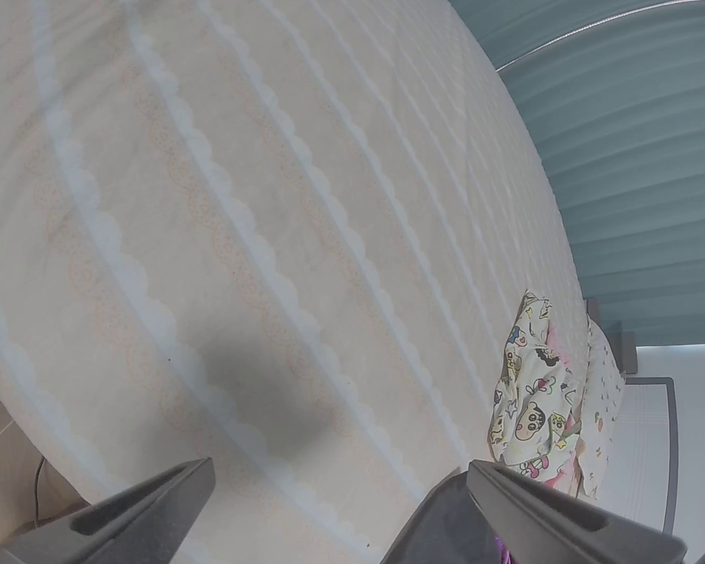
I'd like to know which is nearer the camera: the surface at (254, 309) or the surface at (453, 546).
surface at (254, 309)
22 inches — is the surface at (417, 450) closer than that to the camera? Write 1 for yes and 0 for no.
1
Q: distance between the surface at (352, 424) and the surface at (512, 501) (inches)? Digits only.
5.9
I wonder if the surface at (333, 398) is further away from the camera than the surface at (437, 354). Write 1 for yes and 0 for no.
0
